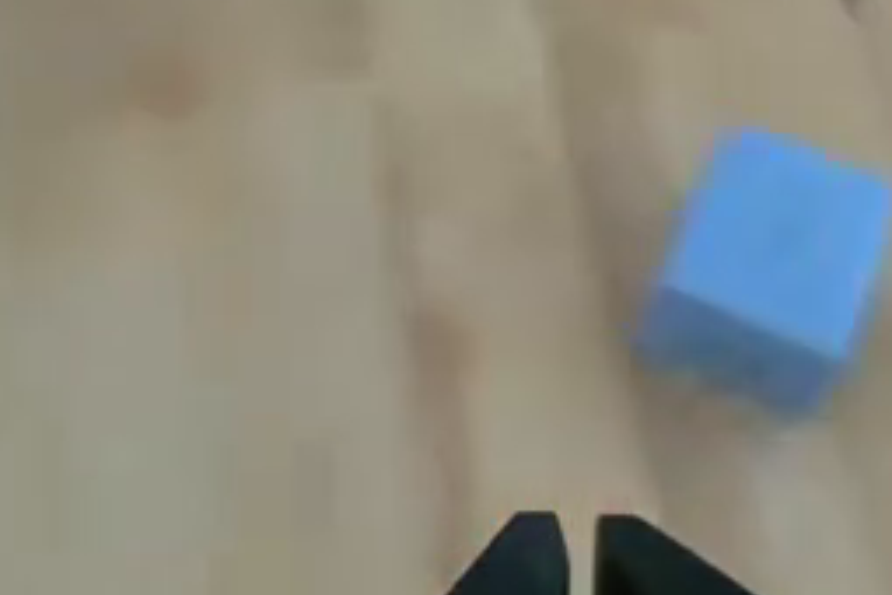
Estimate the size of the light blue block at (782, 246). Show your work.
Actual size ≈ 6.2 cm
Endpoints: (729, 388), (819, 152)
Apparent size = sqrt((819 - 729)^2 + (388 - 152)^2) = 253 px
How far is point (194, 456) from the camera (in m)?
0.25
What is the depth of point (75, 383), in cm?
25.4
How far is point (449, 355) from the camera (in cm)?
26.9
